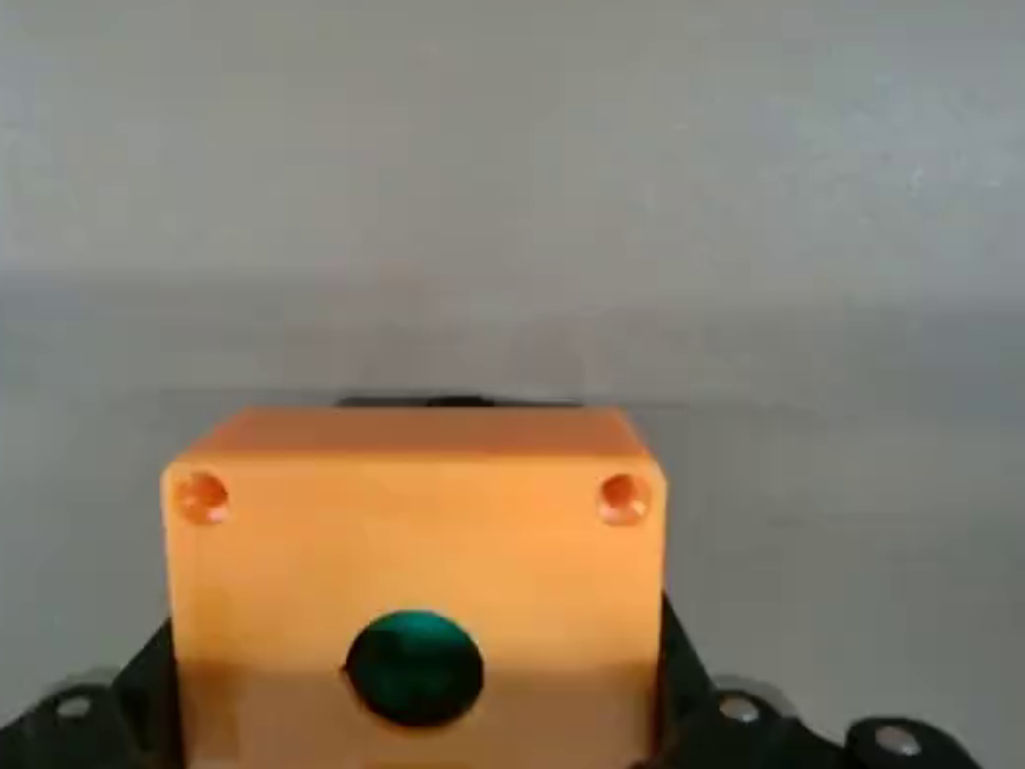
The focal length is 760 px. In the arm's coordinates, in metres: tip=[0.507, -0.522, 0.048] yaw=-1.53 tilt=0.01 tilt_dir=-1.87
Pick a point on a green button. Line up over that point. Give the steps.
Green button: pixel (413, 670)
Spot straight below the gripper: (434, 608)
Offset right in the image ≈ -0.002 m
Offset up in the image ≈ 0.006 m (measured in the arm's xy plane; from this camera angle, the point appears below the landing spot)
Image right, in the arm's axes = (cos(yaw), sin(yaw)) = (cos(-1.53), sin(-1.53)) = (0.041, -0.999)
Image up, in the arm's axes = (-sin(yaw), cos(yaw)) = (0.999, 0.041)
Move = offset right · image right + offset up · image up = -0.002 · (0.041, -0.999) + 0.006 · (0.999, 0.041) = (0.006, 0.002) m
Goal = tip + move = (0.507, -0.522) + (0.006, 0.002) = (0.513, -0.520) m
Distance to move = √(0.006² + 0.002²) = 0.006 m
Lined up to begin with (within 0.02 m)? 0.006 < 0.02, so yes
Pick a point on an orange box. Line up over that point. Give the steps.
Orange box: pixel (413, 569)
Spot straight below the gripper: (434, 608)
Offset right in the image ≈ -0.001 m
Offset up in the image ≈ 0.024 m
Image right, in the arm's axes = (cos(yaw), sin(yaw)) = (cos(-1.53), sin(-1.53)) = (0.041, -0.999)
Image up, in the arm's axes = (-sin(yaw), cos(yaw)) = (0.999, 0.041)
Move = offset right · image right + offset up · image up = -0.001 · (0.041, -0.999) + 0.024 · (0.999, 0.041) = (0.024, 0.002) m
Goal = tip + move = (0.507, -0.522) + (0.024, 0.002) = (0.531, -0.520) m
Distance to move = √(0.024² + 0.002²) = 0.024 m
Lined up to begin with (within 0.02 m)? 0.024 ≥ 0.02, so no
